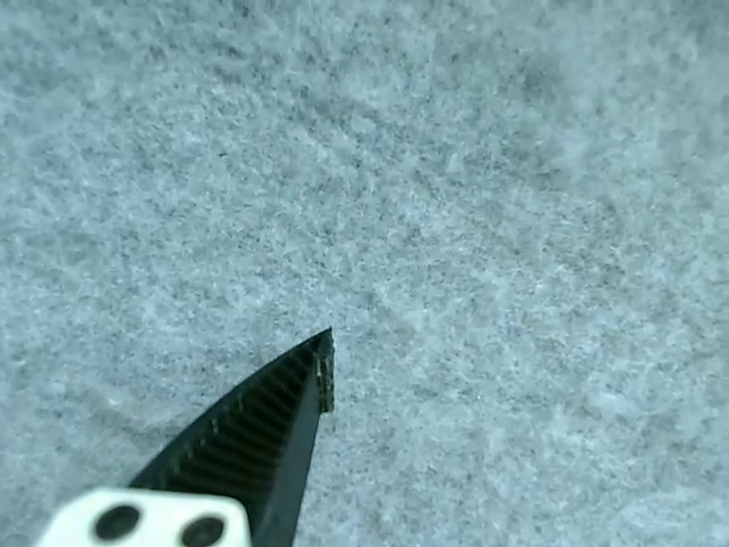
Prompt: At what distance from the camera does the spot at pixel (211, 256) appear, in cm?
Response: 12.8 centimeters

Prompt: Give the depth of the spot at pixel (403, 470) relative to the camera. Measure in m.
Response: 0.146 meters

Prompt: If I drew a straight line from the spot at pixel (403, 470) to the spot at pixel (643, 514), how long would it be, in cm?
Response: 7.8 centimeters

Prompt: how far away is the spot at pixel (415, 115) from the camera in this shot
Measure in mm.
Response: 126 millimeters

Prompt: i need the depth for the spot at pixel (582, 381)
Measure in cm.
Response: 14.7 centimeters

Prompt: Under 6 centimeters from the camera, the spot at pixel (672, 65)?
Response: No

